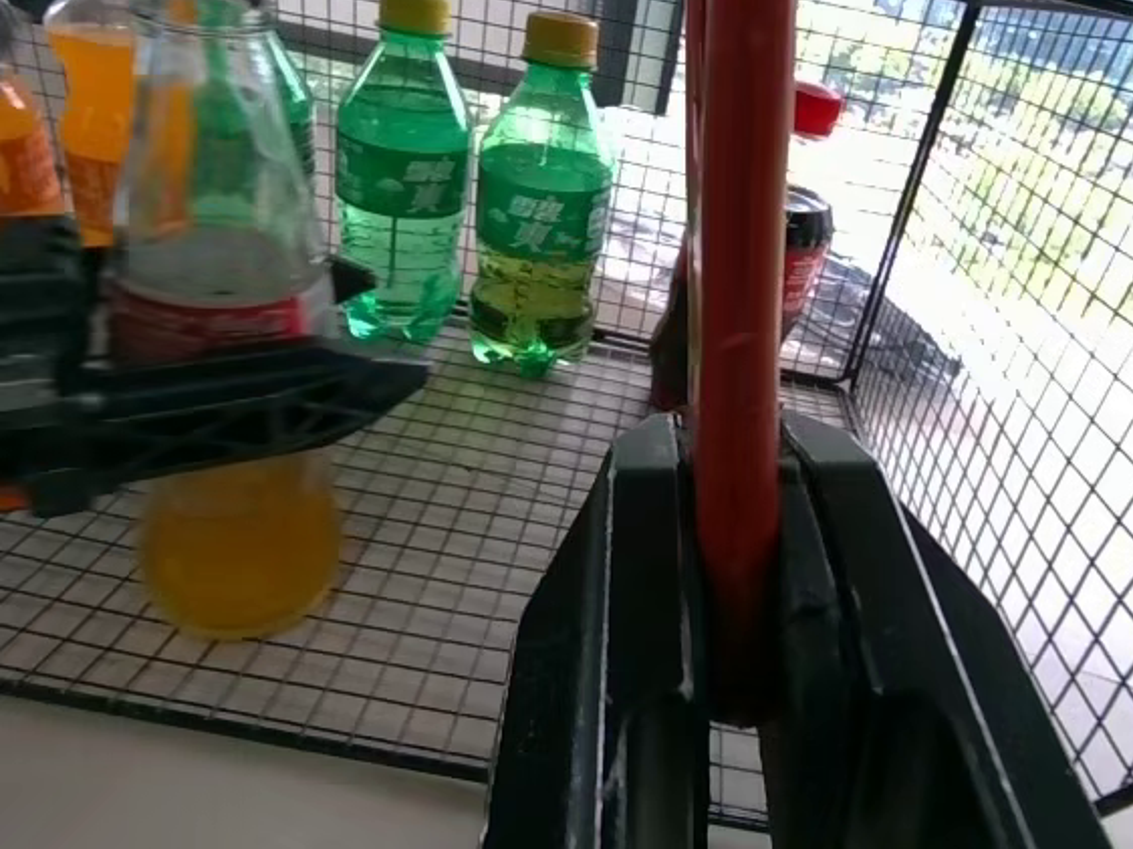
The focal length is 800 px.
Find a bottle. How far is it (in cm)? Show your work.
Pixel: (400, 122)
Edge pixels: (337, 163), (466, 163)
Apparent span = 466 − 337 = 129 px
Physical span ≈ 5.5 cm
Distance from the camera = focal length × physical span / apparent span = 800 × 5.5 / 129 = 34.1 cm
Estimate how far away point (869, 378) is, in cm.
42.2
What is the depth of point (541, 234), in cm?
34.2
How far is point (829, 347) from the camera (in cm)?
42.4
